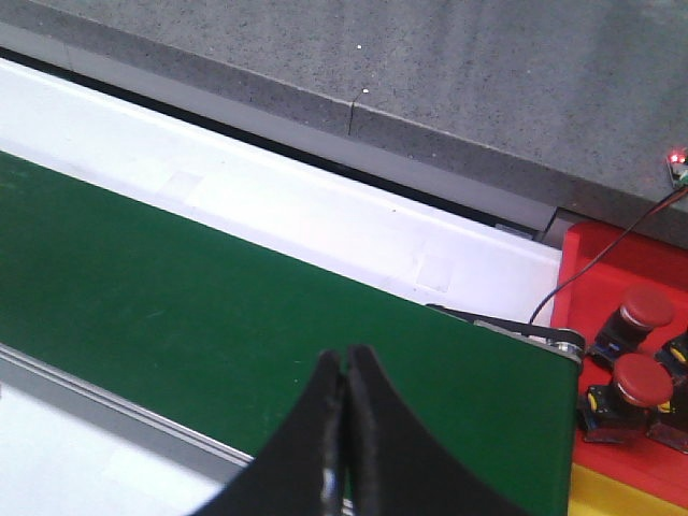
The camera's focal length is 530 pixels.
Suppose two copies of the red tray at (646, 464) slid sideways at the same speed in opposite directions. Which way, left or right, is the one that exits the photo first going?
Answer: right
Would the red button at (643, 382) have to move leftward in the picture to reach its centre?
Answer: yes
